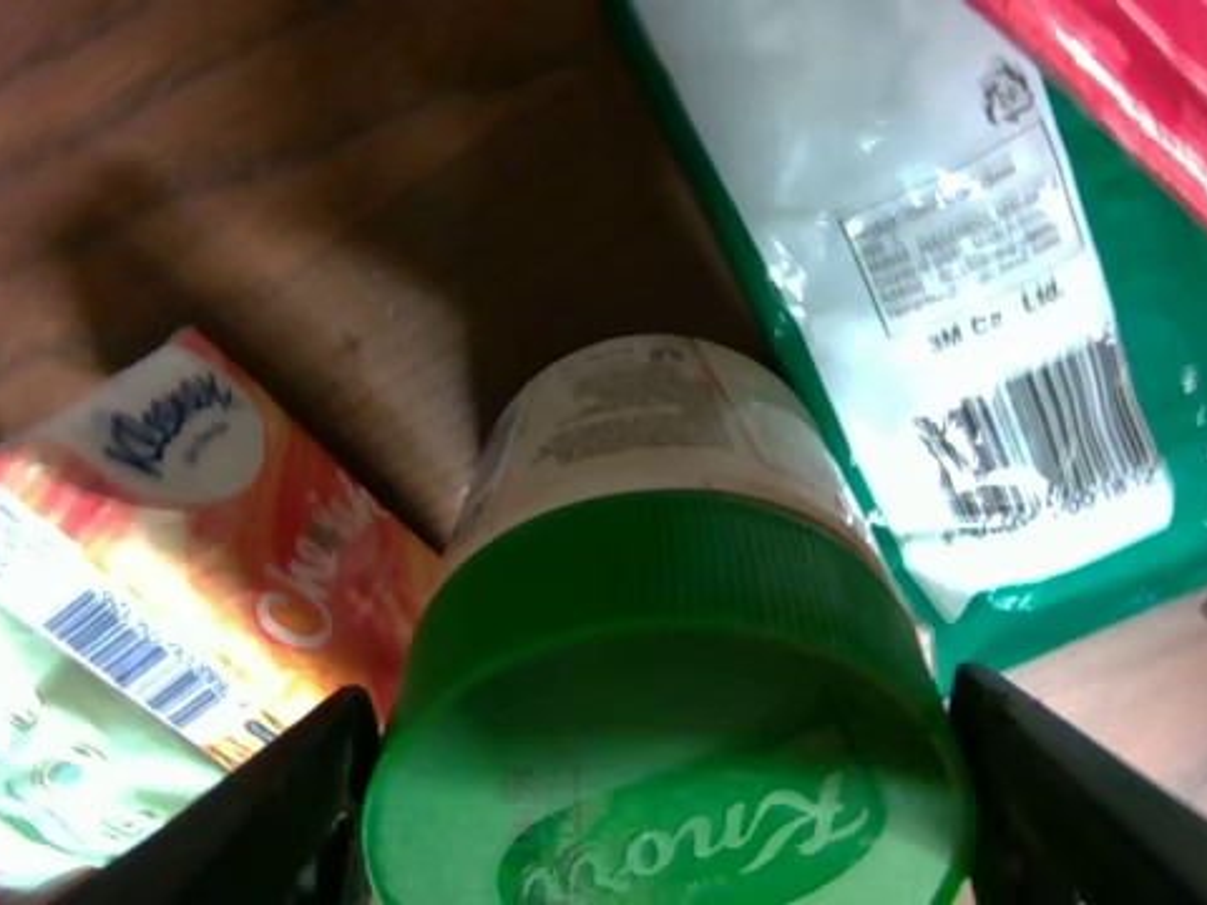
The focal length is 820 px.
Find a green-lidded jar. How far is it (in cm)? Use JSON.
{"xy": [667, 737], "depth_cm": 7.8}
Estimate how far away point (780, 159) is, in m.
0.127
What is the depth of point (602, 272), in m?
0.143
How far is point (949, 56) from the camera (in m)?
0.119
